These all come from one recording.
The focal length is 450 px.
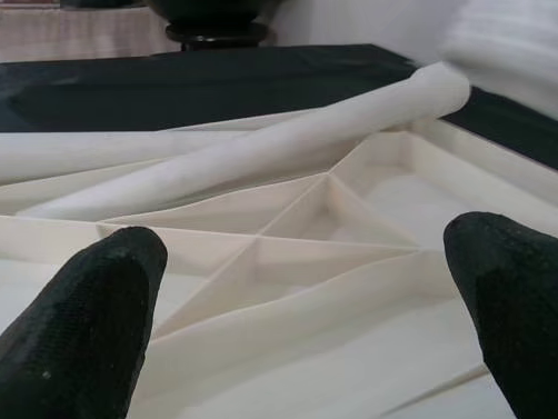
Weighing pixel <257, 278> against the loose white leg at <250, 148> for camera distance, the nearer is pixel <257, 278>.
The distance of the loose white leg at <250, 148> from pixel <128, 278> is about 27.1cm.
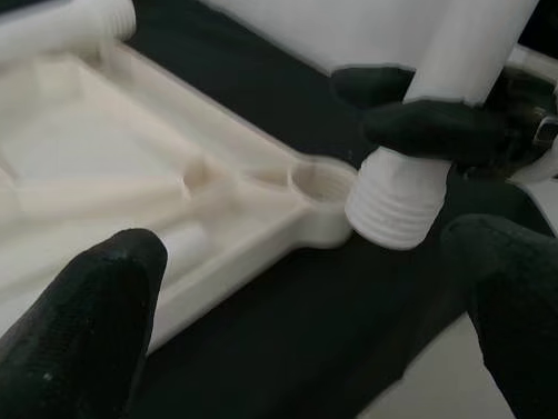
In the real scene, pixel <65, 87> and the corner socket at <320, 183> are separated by 23.9cm, point to point.
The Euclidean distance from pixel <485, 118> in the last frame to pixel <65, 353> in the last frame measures 20.0cm.
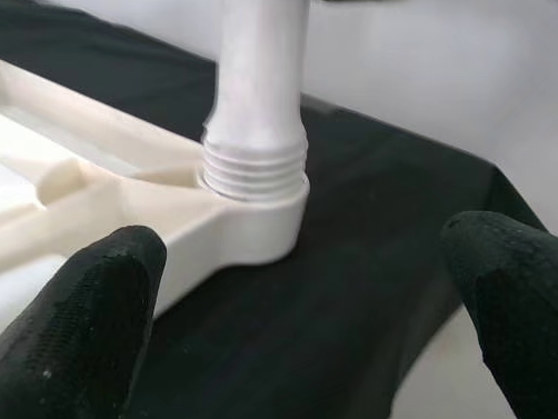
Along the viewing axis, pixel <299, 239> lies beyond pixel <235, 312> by 4.9cm.
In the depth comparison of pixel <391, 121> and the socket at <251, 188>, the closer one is the socket at <251, 188>.
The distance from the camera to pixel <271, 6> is 18.0cm.
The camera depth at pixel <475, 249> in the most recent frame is 8.9cm.
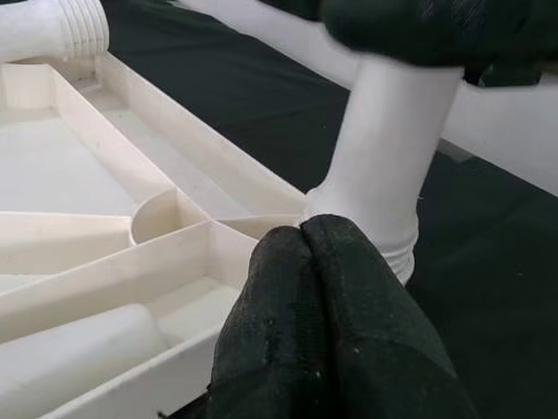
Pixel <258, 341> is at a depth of 6.3cm.
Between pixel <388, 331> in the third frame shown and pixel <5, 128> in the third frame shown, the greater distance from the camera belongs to pixel <5, 128> in the third frame shown.
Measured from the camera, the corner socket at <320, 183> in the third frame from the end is 31.4cm away.
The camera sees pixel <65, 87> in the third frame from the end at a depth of 38.4cm.
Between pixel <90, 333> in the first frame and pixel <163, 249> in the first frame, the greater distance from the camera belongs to pixel <163, 249> in the first frame.
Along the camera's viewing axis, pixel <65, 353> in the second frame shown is 6.2cm out.
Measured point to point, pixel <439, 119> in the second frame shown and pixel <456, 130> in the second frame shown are 0.9cm apart.
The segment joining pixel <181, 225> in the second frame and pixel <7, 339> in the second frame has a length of 21.0cm.
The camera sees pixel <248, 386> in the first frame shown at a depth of 21.1cm.
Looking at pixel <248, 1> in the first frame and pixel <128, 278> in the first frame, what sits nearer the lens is pixel <128, 278> in the first frame.
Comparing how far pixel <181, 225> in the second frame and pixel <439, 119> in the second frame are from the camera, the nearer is pixel <439, 119> in the second frame.
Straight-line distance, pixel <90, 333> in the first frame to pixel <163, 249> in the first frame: 3.9cm.
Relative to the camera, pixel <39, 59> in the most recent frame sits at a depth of 33.8cm.
